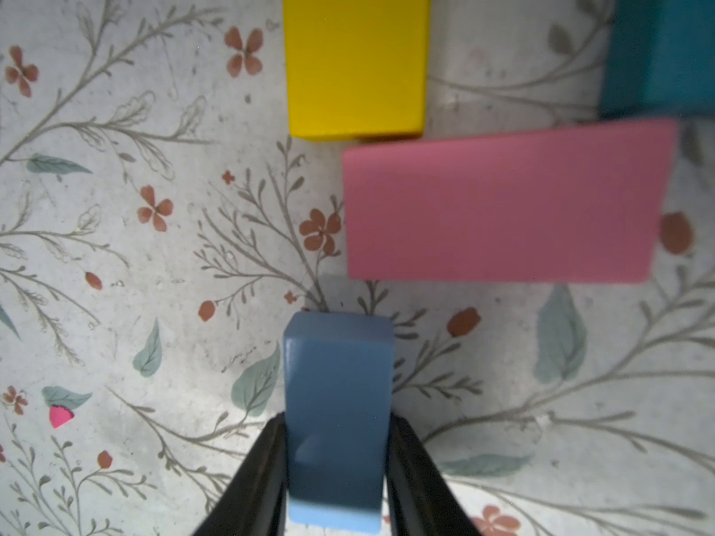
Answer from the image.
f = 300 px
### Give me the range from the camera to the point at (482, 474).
Roughly 9.7 centimetres from the viewpoint.

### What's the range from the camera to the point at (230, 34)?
Depth: 7.8 centimetres.

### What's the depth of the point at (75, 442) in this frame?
Approximately 13.6 centimetres.

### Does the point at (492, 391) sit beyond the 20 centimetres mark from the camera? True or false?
false

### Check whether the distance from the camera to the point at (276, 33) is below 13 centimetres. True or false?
true

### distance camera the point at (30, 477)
The camera is 15.2 centimetres from the point at (30, 477).

